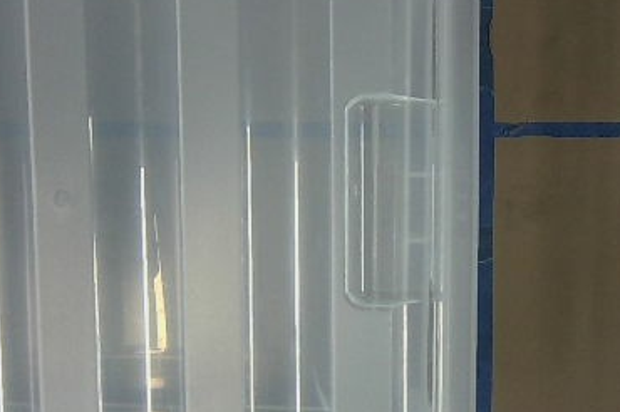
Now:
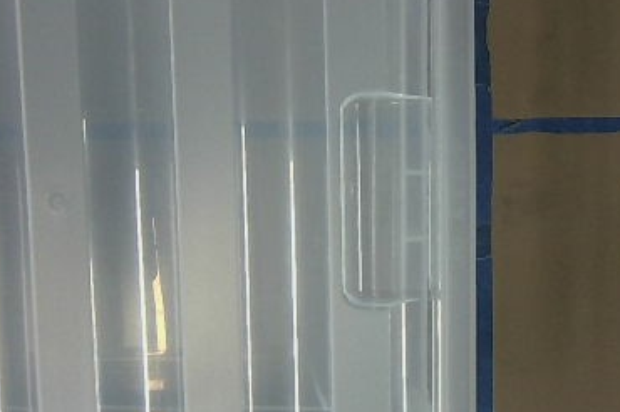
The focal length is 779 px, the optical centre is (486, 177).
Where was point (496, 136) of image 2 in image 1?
[499, 139]
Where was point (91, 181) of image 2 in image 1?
[96, 179]
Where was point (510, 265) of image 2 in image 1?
[511, 268]
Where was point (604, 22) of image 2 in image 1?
[607, 28]
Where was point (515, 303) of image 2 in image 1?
[516, 306]
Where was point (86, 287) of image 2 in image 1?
[89, 284]
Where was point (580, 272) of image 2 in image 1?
[581, 276]
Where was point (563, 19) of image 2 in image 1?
[567, 24]
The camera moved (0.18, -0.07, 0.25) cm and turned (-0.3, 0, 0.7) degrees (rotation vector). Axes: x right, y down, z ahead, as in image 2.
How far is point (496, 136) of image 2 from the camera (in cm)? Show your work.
Match in image 1: (499, 139)
Lens distortion: small
Without the rotation = (499, 139) rotated by (0.3, 0, -0.7) degrees = (499, 135)
Disparity in x = 499 − 496 = 3 px, too small to triangulate
Depth ≈ 49.1 cm
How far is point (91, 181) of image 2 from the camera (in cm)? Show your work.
Match in image 1: (96, 179)
Lens distortion: small
Without the rotation = (96, 179) rotated by (0.3, 0, -0.7) degrees = (96, 180)
Disparity in x = 96 − 91 = 5 px, too small to triangulate
Depth ≈ 44.6 cm
